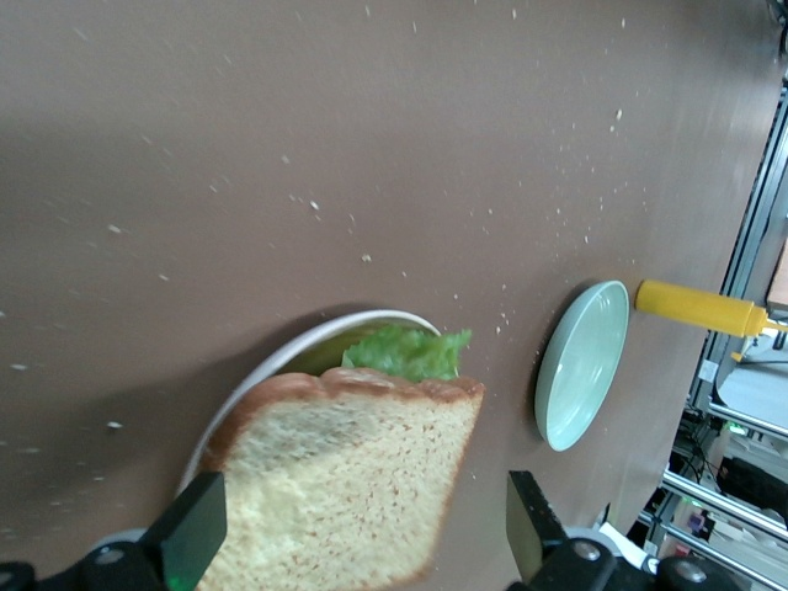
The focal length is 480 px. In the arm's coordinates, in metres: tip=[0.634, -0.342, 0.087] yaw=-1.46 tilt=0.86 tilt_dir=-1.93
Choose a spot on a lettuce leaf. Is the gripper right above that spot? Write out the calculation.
Lettuce leaf: at (411, 353)
Going straight down, the gripper lands at: (286, 419)
Gap right in the picture ~ 0.098 m
Gap up in the picture ~ -0.022 m (measured in the arm's xy plane; from this camera angle, the point appears above the landing spot)
Picture right, in the arm's axes = (cos(yaw), sin(yaw)) = (cos(-1.46), sin(-1.46)) = (0.111, -0.994)
Picture up, in the arm's axes = (-sin(yaw), cos(yaw)) = (0.994, 0.111)
Move = gap right * picture right + gap up * picture up = 0.098 * (0.111, -0.994) + (-0.022) * (0.994, 0.111) = (-0.011, -0.100) m
New position = tip + move = (0.634, -0.342) + (-0.011, -0.100) = (0.623, -0.442) m
Length of the move = sqrt((-0.011)**2 + (-0.100)**2) = 0.101 m
Lined up (within 0.02 m)? 0.101 >= 0.02, so no
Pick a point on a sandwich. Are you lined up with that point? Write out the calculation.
Sandwich: at (340, 461)
Going straight down, the gripper lands at: (286, 419)
Gap right in the picture ~ 0.016 m
Gap up in the picture ~ -0.027 m
Picture right, in the arm's axes = (cos(yaw), sin(yaw)) = (cos(-1.46), sin(-1.46)) = (0.111, -0.994)
Picture up, in the arm's axes = (-sin(yaw), cos(yaw)) = (0.994, 0.111)
Move = gap right * picture right + gap up * picture up = 0.016 * (0.111, -0.994) + (-0.027) * (0.994, 0.111) = (-0.025, -0.019) m
New position = tip + move = (0.634, -0.342) + (-0.025, -0.019) = (0.609, -0.361) m
Length of the move = sqrt((-0.025)**2 + (-0.019)**2) = 0.031 m
Lined up (within 0.02 m)? 0.031 >= 0.02, so no
